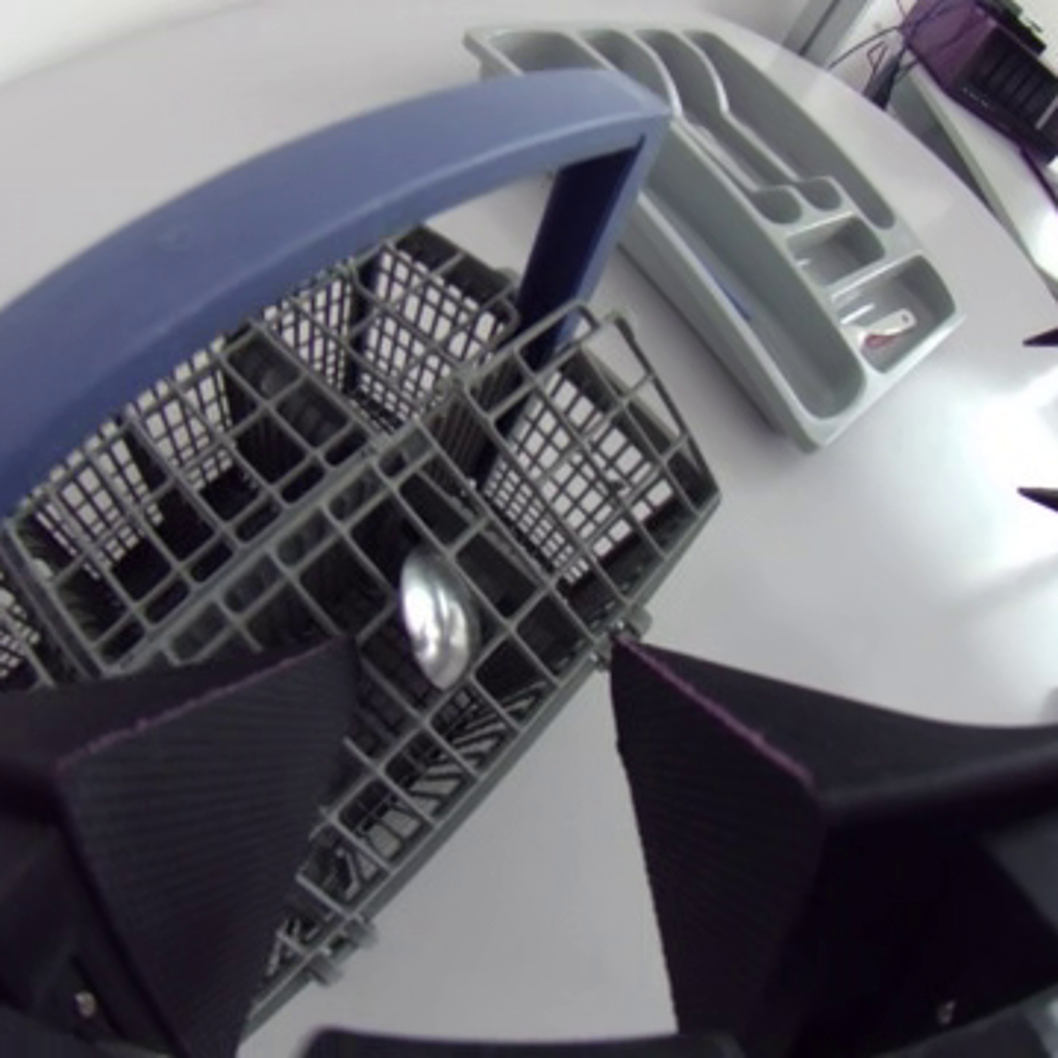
What's the grasp width for the spoon bowl? (Unit: centimetres) Tell me briefly.
roughly 1.7 centimeters
Need the spoon bowl's length. (Unit: centimetres) Tell me briefly.
It's about 3.1 centimeters long.
What's the depth of the spoon bowl in this frame? (Unit: centimetres) Tell me briefly.
It's 14.0 centimeters away.
